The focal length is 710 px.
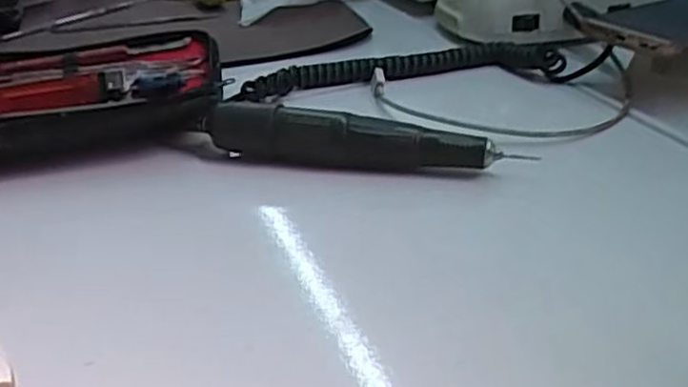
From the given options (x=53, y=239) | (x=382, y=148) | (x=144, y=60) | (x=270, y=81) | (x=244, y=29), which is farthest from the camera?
(x=244, y=29)

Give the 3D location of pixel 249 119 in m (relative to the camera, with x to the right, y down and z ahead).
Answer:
(-0.050, -0.039, 0.371)

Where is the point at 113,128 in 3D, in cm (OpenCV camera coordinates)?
(-12.2, -3.5, 37.5)

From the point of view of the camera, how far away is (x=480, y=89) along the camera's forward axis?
0.474 m

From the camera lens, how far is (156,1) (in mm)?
673

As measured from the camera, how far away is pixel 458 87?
18.75 inches

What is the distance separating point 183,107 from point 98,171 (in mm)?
60

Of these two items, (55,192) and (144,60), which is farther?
(144,60)

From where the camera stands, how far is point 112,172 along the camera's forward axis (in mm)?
382

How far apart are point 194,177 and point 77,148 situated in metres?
0.064

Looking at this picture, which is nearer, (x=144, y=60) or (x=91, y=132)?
(x=91, y=132)

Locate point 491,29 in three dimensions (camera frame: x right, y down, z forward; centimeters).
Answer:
(10.5, -11.7, 50.3)

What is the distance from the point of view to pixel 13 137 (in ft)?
1.198

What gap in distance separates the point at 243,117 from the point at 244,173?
0.096 feet

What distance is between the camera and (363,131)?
35.3cm

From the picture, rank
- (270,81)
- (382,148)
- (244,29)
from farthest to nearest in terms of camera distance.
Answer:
(244,29) → (270,81) → (382,148)

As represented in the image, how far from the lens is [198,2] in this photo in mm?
648

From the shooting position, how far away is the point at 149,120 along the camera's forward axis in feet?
1.226

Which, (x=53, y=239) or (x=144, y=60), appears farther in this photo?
(x=144, y=60)

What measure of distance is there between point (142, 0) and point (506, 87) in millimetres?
378

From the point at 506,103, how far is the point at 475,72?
0.099 ft

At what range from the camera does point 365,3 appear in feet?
2.103

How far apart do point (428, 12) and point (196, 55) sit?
0.203 meters
